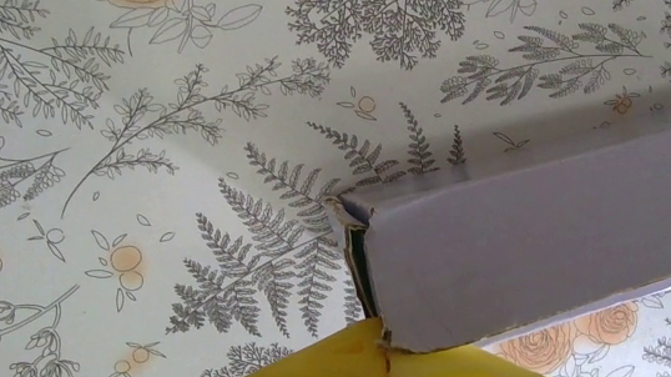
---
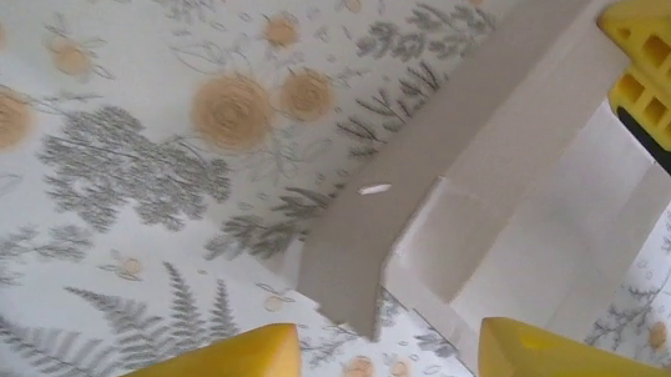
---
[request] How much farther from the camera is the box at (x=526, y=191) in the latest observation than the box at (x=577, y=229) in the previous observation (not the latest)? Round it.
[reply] 7 cm.
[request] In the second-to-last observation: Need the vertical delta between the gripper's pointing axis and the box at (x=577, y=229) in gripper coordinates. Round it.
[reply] 2 cm up.
